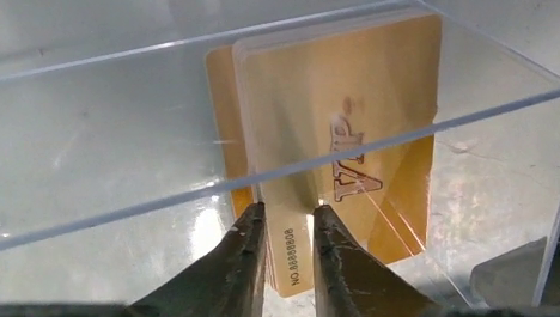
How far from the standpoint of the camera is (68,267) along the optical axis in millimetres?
158

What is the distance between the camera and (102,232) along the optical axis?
15.4 centimetres

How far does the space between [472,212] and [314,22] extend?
0.11 metres

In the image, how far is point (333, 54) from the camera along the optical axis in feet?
0.44

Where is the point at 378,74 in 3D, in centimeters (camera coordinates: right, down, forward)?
(2.7, -2.3, 13.9)

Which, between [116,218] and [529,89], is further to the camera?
[529,89]

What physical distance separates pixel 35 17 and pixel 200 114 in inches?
1.81

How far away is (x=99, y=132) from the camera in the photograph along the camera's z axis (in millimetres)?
136

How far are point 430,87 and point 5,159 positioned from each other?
11.5cm

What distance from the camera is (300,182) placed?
0.490 feet

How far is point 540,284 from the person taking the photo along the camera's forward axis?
0.14m

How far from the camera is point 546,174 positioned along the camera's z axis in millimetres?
198

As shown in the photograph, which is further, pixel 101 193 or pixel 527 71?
pixel 527 71

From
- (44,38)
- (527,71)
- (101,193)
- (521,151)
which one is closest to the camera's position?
(44,38)

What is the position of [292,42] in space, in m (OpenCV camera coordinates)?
(0.003, -0.029, 0.130)

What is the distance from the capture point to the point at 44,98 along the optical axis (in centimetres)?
12.7

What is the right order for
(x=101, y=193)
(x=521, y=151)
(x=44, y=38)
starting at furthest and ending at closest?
(x=521, y=151)
(x=101, y=193)
(x=44, y=38)

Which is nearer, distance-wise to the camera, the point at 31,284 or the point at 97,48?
the point at 97,48

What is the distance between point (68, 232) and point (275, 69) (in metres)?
0.08

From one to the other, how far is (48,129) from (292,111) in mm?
63

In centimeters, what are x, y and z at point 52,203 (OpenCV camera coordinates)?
(-6.3, 1.2, 14.3)

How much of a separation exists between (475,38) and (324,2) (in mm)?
52

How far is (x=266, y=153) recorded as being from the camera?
14.2cm
